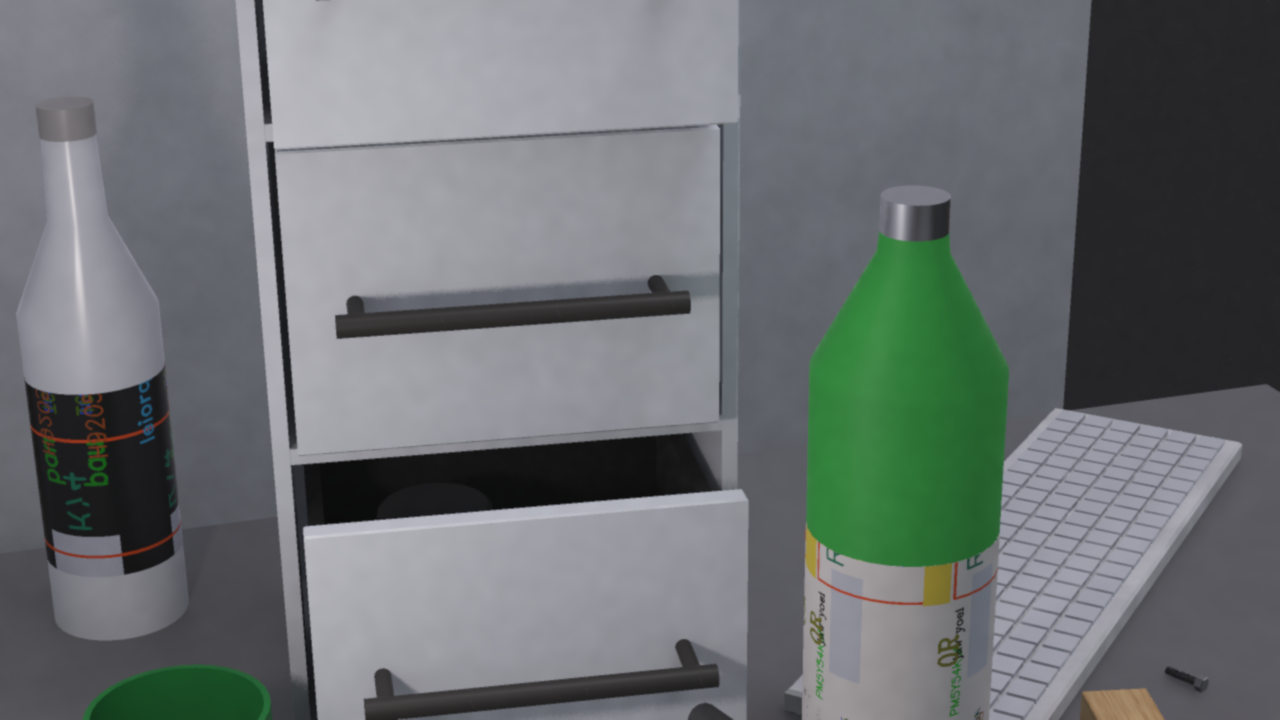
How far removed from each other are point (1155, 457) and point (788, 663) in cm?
34.5

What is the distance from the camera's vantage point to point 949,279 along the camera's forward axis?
0.892 m

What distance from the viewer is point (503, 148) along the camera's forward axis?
37.51 inches

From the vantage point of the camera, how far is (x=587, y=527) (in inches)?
37.68

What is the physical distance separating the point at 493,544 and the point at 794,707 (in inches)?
8.81

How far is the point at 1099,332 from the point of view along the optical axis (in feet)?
11.177

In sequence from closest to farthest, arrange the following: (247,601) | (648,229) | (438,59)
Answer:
1. (438,59)
2. (648,229)
3. (247,601)

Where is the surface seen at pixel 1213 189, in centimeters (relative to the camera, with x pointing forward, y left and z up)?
(415.1, -114.6, 34.1)

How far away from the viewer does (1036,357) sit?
1.826 m

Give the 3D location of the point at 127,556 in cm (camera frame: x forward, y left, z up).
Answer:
(115.8, 28.6, -10.9)

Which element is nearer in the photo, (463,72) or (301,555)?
(463,72)

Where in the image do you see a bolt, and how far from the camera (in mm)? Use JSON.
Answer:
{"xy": [1188, 678], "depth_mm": 1112}

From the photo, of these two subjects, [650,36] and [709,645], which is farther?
[709,645]

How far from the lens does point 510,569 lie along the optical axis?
958 mm

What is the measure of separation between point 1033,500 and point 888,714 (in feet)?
1.267

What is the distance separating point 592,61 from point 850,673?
0.975ft

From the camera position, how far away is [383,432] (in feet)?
3.256

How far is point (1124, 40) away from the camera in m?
5.399
